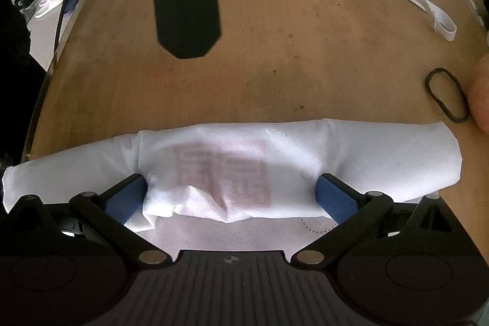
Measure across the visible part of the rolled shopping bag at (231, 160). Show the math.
Actual size ≈ 4.8 cm
Opposite edges: (228, 123), (236, 221)
Apparent size = sqrt((236 - 228)^2 + (221 - 123)^2) = 98 px
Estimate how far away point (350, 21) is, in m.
0.185
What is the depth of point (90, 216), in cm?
7.0
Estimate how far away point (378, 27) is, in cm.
18.1
